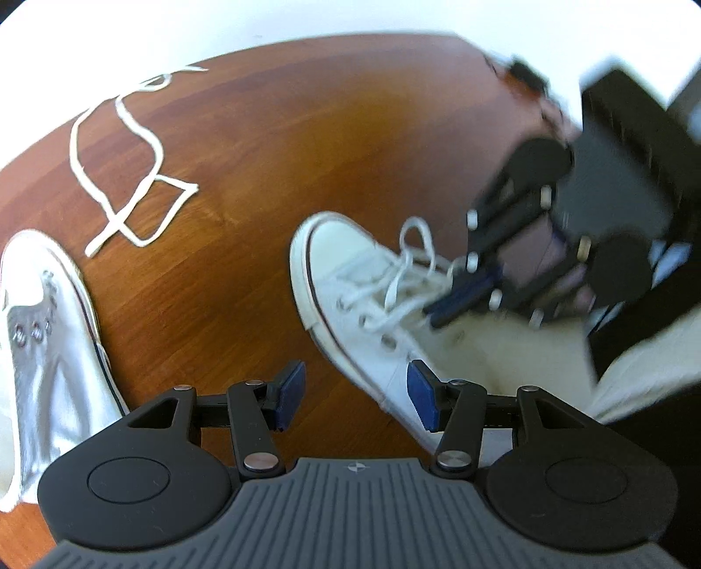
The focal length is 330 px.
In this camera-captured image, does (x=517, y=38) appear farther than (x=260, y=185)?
Yes

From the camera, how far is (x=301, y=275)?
0.24m

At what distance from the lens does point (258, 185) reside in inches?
12.28

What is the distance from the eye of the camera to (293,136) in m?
0.36

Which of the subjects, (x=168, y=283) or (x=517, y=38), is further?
(x=517, y=38)

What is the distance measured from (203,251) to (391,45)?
2.272 feet

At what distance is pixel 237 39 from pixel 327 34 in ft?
0.77

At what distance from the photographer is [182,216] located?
0.890ft

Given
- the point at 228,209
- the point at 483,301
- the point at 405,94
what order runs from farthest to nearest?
the point at 405,94 → the point at 228,209 → the point at 483,301

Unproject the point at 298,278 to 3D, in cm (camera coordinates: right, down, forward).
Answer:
(-4.5, -0.8, 24.5)

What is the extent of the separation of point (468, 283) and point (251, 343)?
0.16m

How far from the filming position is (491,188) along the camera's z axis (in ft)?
0.63

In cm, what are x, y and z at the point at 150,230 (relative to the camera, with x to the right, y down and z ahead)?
(-19.1, -5.3, 25.5)

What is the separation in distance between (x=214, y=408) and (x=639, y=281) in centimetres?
21.4

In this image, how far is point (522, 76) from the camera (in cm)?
81.0

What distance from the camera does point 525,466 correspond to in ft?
0.17

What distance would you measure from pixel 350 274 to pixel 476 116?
1.651ft

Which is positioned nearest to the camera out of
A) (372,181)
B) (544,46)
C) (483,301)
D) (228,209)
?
(483,301)

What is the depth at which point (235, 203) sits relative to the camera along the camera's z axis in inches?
11.59

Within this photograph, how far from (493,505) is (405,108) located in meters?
0.54

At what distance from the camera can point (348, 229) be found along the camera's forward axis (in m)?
0.26

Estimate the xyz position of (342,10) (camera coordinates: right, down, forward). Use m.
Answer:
(-0.034, -0.604, 0.523)

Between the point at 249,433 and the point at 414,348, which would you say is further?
the point at 414,348
